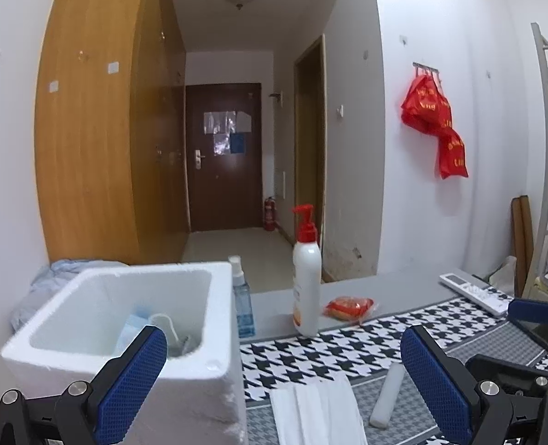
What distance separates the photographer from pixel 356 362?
1.129 feet

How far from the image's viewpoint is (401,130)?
134.3 centimetres

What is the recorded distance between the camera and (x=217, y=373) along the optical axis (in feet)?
0.439

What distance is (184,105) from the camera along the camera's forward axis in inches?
136.34

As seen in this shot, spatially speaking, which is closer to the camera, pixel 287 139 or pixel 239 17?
pixel 239 17

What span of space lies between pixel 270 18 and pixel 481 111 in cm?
225.3

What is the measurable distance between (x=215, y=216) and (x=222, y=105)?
1.549 metres

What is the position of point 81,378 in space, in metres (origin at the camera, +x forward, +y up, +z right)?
(0.121, -0.090, -0.117)

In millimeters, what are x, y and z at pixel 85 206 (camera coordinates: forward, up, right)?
(1203, 99, -953)

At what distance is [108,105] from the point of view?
1.123 m

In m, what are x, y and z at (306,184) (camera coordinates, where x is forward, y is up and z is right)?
(2.888, 0.394, 0.334)

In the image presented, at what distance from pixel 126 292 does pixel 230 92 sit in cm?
379.2

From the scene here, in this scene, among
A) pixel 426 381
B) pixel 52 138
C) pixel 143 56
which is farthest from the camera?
pixel 143 56

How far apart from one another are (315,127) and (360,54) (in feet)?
4.210

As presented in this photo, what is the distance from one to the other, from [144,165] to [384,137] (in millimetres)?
1334

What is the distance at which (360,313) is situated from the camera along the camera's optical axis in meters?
0.433

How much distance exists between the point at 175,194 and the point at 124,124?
4.993ft

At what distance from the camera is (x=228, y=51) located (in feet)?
11.199

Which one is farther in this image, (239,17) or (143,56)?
(239,17)

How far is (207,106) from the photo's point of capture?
3534mm

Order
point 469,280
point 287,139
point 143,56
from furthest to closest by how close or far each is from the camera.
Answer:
1. point 287,139
2. point 143,56
3. point 469,280

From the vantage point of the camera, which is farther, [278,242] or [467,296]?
[278,242]

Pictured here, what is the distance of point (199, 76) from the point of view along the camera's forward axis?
3414mm
